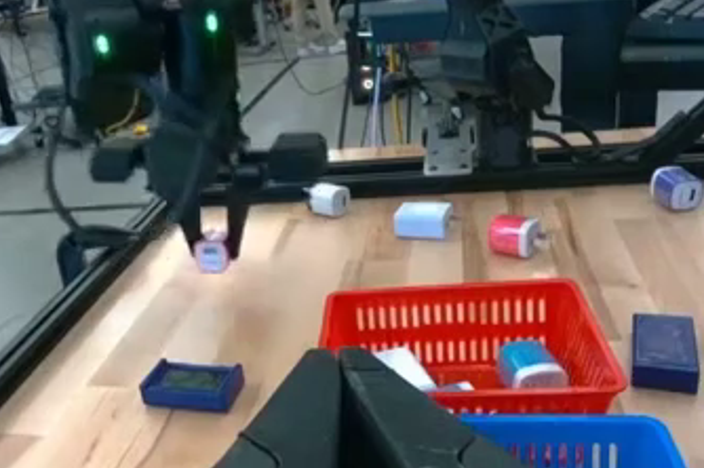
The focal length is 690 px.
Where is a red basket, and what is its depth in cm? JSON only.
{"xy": [452, 321], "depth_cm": 43.7}
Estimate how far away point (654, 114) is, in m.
0.92
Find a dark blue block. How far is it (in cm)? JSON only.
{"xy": [662, 332], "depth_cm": 42.4}
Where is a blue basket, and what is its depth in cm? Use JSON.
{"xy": [608, 456], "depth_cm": 30.8}
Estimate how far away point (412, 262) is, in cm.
59.5
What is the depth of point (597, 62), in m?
0.94
